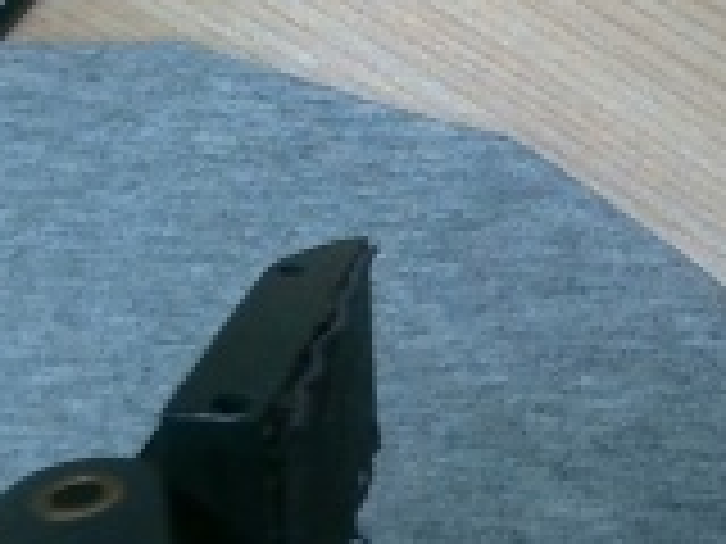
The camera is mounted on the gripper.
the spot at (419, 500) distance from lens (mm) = 124
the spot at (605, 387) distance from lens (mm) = 124
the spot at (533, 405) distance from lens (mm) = 123
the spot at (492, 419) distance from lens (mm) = 124
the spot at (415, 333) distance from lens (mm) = 128
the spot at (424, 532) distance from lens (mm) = 122
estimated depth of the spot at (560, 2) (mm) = 141
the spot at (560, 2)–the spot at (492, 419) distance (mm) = 62
